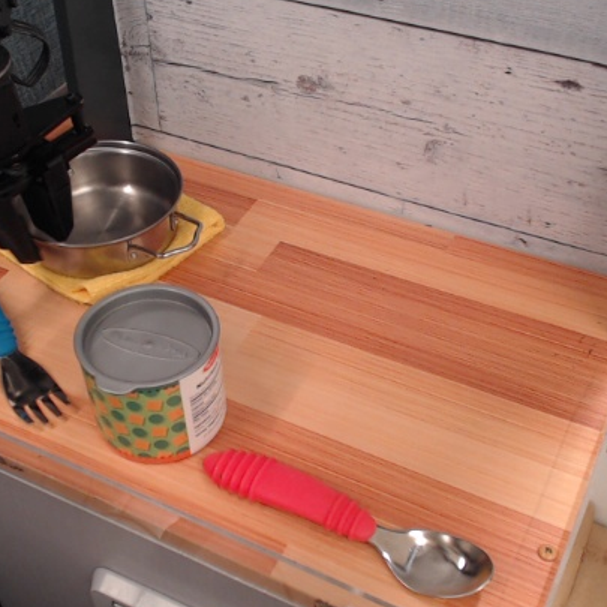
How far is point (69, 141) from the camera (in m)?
0.480
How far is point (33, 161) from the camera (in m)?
0.472
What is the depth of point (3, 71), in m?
0.414
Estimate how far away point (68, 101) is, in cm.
47.3
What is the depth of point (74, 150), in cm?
48.5
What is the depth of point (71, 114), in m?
0.477
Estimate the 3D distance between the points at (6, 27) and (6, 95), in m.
0.032
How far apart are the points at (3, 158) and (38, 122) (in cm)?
3.0
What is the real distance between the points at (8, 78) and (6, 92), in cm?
1.2
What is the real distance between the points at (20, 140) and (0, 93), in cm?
2.7
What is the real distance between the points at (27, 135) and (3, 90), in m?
0.028
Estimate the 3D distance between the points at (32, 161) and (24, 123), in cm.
3.0
